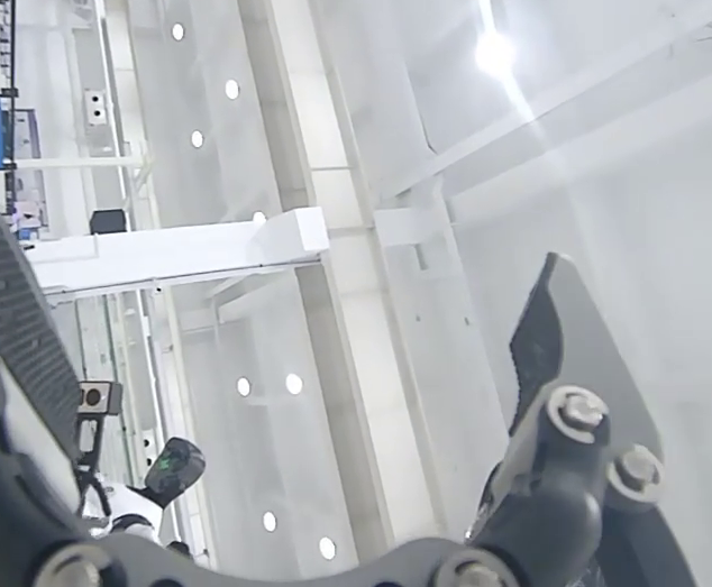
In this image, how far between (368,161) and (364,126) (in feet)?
1.291

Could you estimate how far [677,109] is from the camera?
146.88 inches

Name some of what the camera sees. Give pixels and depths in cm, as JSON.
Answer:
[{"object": "ceiling", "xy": [273, 289], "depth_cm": 664.1}]

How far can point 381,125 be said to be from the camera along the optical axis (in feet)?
18.798

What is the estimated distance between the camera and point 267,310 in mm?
6690

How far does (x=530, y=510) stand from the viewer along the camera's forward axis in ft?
0.232

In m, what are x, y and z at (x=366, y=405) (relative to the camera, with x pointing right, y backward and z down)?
(0.109, -5.959, 1.186)

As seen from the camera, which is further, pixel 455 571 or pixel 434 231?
pixel 434 231

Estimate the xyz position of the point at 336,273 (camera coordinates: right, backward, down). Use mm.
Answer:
(-206, -5965, -225)

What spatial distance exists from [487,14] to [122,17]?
511.1 cm

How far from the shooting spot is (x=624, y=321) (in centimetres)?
434.2

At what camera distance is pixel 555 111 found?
14.351 ft

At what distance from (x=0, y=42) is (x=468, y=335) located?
468.1 cm

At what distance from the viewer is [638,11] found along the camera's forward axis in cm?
366.0

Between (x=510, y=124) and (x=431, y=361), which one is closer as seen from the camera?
(x=510, y=124)

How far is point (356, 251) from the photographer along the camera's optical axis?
6142 mm

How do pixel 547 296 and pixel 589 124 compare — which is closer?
pixel 547 296

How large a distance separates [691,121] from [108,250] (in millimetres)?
5022
